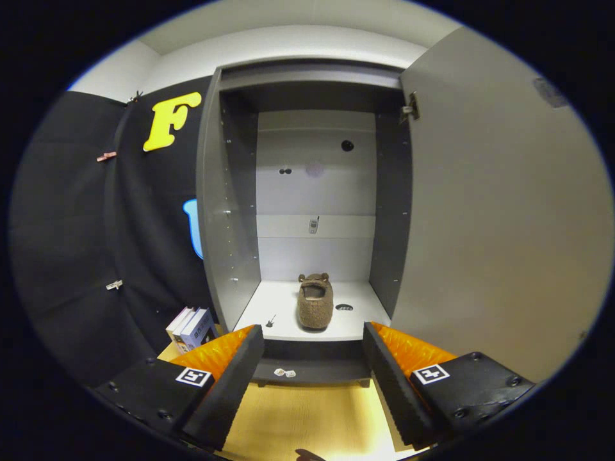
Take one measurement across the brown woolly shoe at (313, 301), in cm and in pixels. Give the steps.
Physical size ≈ 6.6 cm
Opposite edges: (298, 301), (332, 301)
Apparent size = 332 − 298 = 34 px
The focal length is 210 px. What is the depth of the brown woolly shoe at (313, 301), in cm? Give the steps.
Depth = focal length × physical size / apparent size = 210 × 6.6 / 34 = 40.8 cm
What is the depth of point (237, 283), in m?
0.444
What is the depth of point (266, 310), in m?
0.460
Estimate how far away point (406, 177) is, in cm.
35.5
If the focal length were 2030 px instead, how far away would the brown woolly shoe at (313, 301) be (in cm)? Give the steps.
Depth = focal length × physical size / apparent size = 2030 × 6.6 / 34 = 394.1 cm
